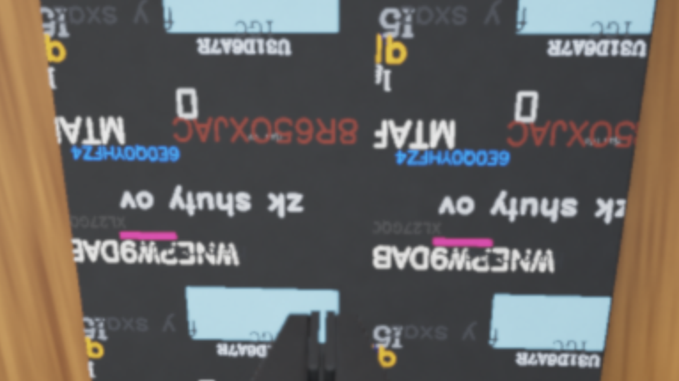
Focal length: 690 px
Q: Distance from the spot at pixel (211, 367) to the book at (351, 171)?
A: 66 millimeters.
Q: From where this photo was taken, how far away is the book at (351, 171)?
A: 163 millimeters.
Q: How far away does the spot at pixel (667, 123) sit from the point where this was shot?
A: 166 millimeters.
Q: Depth of the spot at pixel (647, 222) from the viewer?
A: 174 millimeters.
Q: Roughly how far is the spot at pixel (295, 160) from the spot at pixel (515, 144) in the actual scene?
A: 51 millimeters.
Q: Checking: how far is the spot at pixel (31, 32) from my camera right now?
A: 168 millimeters.
Q: Could you estimate how far the spot at pixel (211, 367) is from the camera?
A: 181 millimeters.
Q: What depth does the camera see the spot at pixel (295, 160) at?
A: 163 millimeters.
